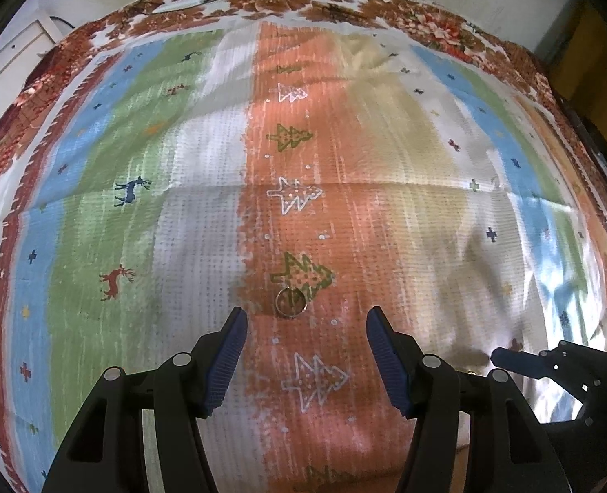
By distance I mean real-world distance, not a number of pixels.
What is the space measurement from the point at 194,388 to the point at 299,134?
0.215 m

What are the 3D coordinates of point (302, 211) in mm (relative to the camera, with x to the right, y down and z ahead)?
(-1, -26, 185)

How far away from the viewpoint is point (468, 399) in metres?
0.057

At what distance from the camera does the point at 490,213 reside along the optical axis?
0.677 feet

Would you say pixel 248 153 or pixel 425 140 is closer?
pixel 248 153

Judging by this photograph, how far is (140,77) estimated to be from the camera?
0.246 meters

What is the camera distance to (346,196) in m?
0.194

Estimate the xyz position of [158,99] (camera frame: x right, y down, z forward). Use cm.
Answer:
(-17.3, -17.6, 22.5)

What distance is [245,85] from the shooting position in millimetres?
242

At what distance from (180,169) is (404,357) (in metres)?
0.207

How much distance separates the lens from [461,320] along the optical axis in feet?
0.535

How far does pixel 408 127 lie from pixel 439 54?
396 millimetres

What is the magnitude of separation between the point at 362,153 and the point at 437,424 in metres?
0.214

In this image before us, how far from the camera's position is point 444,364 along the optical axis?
7.0 centimetres

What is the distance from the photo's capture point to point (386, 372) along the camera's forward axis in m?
0.084

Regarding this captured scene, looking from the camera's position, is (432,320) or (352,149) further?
(352,149)

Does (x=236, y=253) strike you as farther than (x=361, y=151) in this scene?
No

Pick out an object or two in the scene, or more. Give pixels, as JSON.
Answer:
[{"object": "plain ring", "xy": [289, 302]}]
